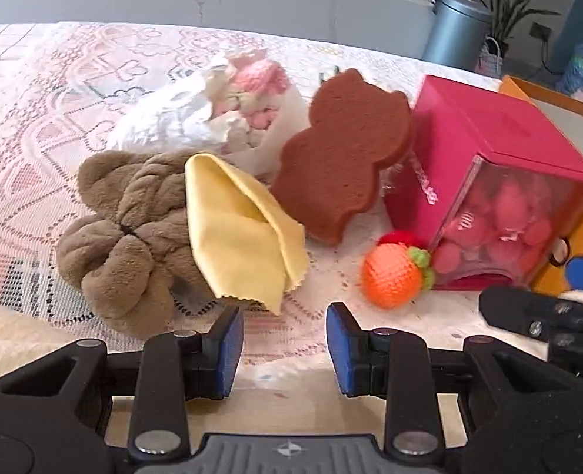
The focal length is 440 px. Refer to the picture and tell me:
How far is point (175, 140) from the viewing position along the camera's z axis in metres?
0.311

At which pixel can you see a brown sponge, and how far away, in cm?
[346,158], 31.2 cm

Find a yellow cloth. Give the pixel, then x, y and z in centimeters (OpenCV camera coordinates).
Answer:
(240, 229), at (-2.9, -0.4, 24.7)

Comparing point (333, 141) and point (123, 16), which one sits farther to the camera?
point (123, 16)

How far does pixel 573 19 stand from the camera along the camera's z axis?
81.35 inches

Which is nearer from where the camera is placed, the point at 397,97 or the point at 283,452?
the point at 283,452

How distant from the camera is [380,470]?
0.059 metres

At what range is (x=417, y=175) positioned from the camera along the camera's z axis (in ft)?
1.082

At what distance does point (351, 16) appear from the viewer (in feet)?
5.731

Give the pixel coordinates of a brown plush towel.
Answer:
(128,229)

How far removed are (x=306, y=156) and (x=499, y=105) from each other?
16.4 centimetres

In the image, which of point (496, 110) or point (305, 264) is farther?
point (496, 110)

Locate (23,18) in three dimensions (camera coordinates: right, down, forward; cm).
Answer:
(-116.0, -92.0, 145.9)

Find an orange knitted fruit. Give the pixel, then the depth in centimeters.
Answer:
(393, 276), 28.2 centimeters

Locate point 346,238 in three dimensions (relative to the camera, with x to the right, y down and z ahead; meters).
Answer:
(0.044, 0.002, 0.346)

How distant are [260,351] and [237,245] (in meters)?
0.067

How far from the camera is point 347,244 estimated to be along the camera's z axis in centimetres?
34.3

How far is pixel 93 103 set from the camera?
415mm

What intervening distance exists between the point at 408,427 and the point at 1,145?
0.412 metres

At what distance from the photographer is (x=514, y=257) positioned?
12.39 inches

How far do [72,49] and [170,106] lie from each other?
319 millimetres
